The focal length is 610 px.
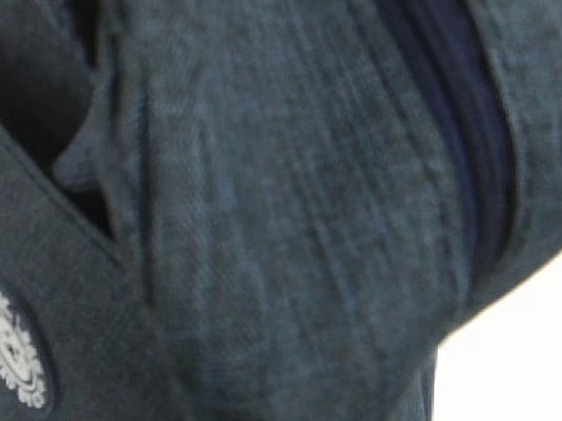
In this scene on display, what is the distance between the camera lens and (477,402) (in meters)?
0.230

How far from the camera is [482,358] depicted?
0.777 ft

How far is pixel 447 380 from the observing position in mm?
231

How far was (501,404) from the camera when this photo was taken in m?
0.232

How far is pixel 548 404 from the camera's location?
0.236 metres

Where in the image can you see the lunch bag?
(267, 204)

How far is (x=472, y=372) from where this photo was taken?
0.768 ft

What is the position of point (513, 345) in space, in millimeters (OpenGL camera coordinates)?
(88, -51, -242)

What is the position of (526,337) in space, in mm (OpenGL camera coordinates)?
(94, -48, -244)

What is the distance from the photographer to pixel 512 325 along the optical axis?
24.5cm

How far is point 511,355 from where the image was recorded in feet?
0.788
